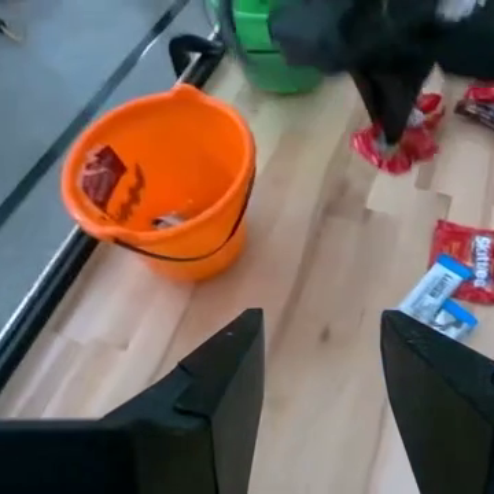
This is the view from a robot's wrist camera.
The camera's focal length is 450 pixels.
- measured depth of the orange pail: 0.469 meters.
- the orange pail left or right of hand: Left.
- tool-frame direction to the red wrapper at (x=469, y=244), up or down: Down.
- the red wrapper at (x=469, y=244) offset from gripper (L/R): 0.177 meters right.
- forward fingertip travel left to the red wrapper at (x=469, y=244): 0.330 meters.
